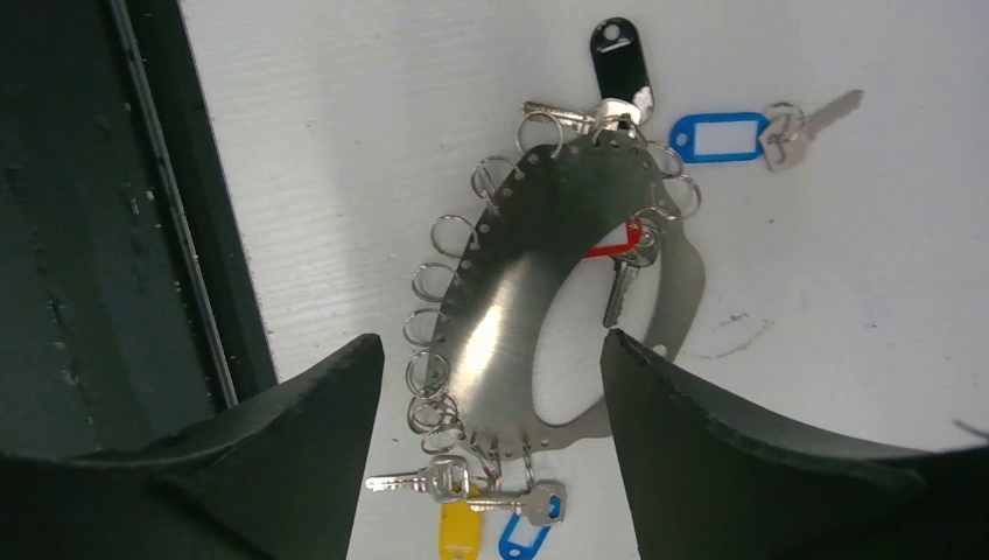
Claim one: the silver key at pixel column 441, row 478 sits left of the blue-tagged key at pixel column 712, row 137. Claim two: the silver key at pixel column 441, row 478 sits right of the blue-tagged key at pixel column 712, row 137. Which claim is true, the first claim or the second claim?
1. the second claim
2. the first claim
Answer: 2
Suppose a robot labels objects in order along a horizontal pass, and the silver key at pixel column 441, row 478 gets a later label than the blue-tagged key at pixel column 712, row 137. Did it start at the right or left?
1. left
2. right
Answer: 2
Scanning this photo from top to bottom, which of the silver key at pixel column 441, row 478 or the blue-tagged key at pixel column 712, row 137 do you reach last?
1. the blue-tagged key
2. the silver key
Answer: 2
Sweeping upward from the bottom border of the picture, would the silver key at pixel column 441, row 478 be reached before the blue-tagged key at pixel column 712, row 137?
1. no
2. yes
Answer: 2
